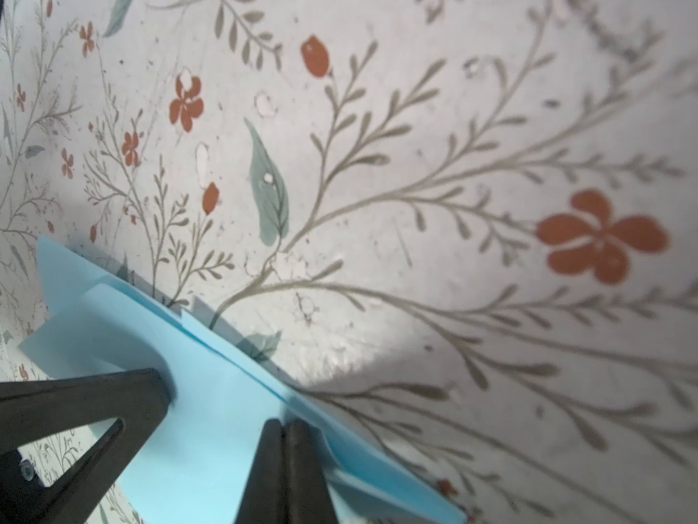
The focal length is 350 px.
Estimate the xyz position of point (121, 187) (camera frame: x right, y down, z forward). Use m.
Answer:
(-0.090, -0.027, 0.123)

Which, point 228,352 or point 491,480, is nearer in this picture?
point 491,480

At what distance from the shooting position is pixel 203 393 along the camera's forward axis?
0.115 meters

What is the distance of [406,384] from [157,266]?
95 mm

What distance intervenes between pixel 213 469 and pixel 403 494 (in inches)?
2.84

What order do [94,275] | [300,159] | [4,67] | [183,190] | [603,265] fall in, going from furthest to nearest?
[4,67]
[94,275]
[183,190]
[300,159]
[603,265]

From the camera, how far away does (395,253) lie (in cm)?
7.7

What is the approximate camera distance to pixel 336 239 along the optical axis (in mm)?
83

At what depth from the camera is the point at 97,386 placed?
0.355 ft

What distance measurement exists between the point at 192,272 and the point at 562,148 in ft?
0.332

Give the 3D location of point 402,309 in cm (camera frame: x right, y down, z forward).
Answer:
(1.1, 0.9, 7.9)

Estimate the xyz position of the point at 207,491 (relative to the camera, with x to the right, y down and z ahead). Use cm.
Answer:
(-5.2, 7.9, 12.5)

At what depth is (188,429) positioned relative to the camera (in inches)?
4.85

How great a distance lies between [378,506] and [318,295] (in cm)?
5.0

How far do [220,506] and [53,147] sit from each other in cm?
17.0

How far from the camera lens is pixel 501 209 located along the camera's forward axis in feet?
0.219

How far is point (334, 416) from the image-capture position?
92 mm

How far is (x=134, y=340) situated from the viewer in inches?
5.02

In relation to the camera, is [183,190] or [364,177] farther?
[183,190]

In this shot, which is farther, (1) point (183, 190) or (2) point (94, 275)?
(2) point (94, 275)

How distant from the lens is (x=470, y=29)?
0.064m

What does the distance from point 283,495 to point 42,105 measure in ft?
0.645

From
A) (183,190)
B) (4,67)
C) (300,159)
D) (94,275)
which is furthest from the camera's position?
(4,67)
